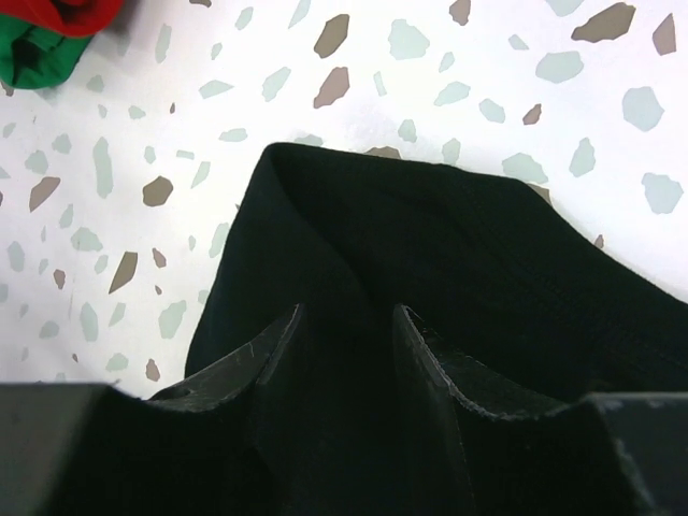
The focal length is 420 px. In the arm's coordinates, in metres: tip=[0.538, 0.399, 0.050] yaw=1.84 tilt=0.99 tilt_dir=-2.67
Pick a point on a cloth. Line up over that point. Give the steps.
Cloth: at (39, 58)
Going straight down, the gripper lands at: (358, 314)
Offset right in the picture: about -0.176 m
Offset up in the picture: about 0.133 m
Picture right, in the arm's axes = (cos(yaw), sin(yaw)) = (cos(1.84), sin(1.84)) = (-0.266, 0.964)
Picture up, in the arm's axes = (-sin(yaw), cos(yaw)) = (-0.964, -0.266)
Move = offset right * picture right + offset up * picture up = -0.176 * (-0.266, 0.964) + 0.133 * (-0.964, -0.266) = (-0.081, -0.205) m
New position = tip + move = (0.538, 0.399) + (-0.081, -0.205) = (0.457, 0.194) m
Length of the move = sqrt((-0.081)^2 + (-0.205)^2) = 0.220 m
Lined up already (within 0.02 m)? 0.220 >= 0.02, so no
